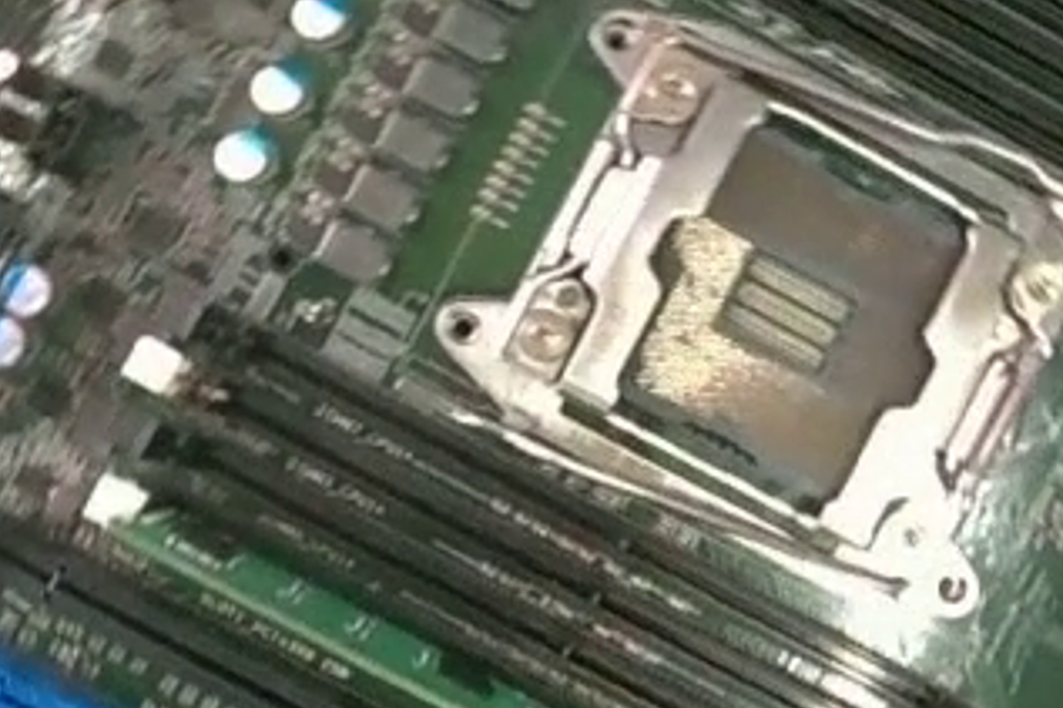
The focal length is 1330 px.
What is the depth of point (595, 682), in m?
0.223
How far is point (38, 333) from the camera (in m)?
0.224
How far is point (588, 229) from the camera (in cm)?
22.2
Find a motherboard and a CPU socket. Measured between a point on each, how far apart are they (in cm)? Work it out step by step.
Motherboard: pixel (591, 243), depth ≈ 22.2 cm
CPU socket: pixel (786, 317), depth ≈ 22.6 cm
Gap across the image ≈ 3.6 cm
Depth gap = 22.6 − 22.2 = 0.4 cm
Distance = √(gap across the image² + depth gap²) = √(3.6² + 0.4²) = 3.6 cm
